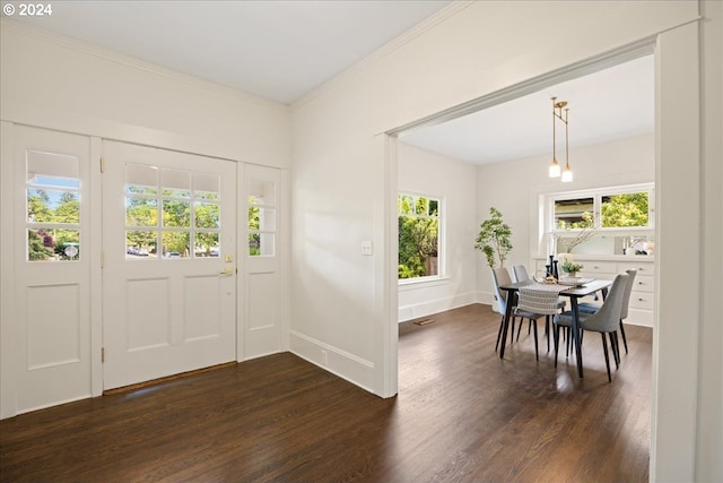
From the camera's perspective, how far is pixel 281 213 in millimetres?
3676

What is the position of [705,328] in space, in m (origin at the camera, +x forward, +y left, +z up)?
(1.31, -1.37, -0.35)

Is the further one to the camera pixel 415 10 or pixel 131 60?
pixel 131 60

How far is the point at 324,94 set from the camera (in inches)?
127

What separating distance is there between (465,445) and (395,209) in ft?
5.53

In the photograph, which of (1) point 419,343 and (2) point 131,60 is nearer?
(2) point 131,60

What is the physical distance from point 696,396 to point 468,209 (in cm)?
536

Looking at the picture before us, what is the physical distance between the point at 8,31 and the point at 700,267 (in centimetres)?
422

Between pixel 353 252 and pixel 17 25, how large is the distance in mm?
2907

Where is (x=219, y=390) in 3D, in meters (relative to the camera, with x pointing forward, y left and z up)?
(2.72, 1.17, -1.23)

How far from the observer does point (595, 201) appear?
17.3 feet

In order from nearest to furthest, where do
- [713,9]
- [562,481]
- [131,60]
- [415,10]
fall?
1. [713,9]
2. [562,481]
3. [415,10]
4. [131,60]

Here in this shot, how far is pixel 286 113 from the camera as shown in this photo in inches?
146

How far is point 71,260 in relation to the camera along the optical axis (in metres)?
2.54

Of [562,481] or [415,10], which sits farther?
[415,10]

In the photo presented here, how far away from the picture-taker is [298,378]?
2965 mm

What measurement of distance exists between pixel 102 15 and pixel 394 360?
3.25m

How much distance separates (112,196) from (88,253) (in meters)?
0.49

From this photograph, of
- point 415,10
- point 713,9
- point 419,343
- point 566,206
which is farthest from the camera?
point 566,206

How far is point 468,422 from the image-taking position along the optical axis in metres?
2.25

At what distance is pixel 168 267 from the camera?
2.98m

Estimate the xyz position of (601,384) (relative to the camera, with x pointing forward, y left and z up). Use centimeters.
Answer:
(282, -205, -122)

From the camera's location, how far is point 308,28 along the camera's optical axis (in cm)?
239
